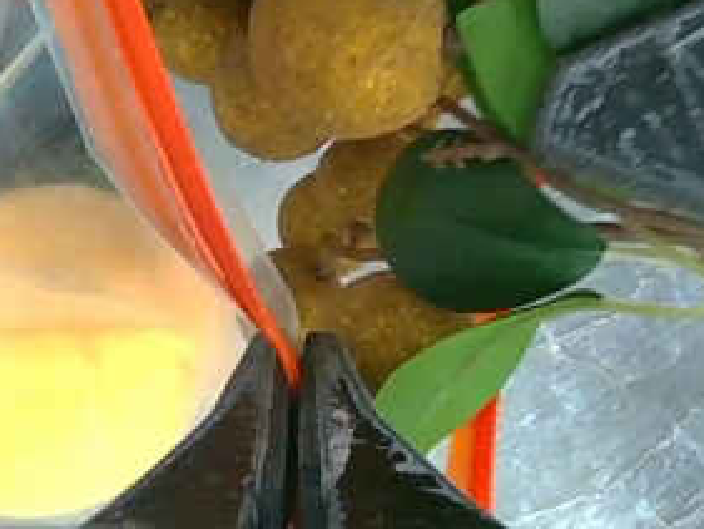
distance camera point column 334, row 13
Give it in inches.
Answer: 5.0in
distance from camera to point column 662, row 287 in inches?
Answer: 16.7in
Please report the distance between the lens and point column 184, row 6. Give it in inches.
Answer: 6.1in
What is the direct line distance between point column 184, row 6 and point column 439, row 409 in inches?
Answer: 3.0in
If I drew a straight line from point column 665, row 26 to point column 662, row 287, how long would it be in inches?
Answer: 12.8in
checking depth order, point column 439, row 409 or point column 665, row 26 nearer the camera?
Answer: point column 665, row 26
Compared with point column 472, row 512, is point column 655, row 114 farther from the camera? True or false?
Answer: true
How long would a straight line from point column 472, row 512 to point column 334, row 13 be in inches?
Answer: 2.7in
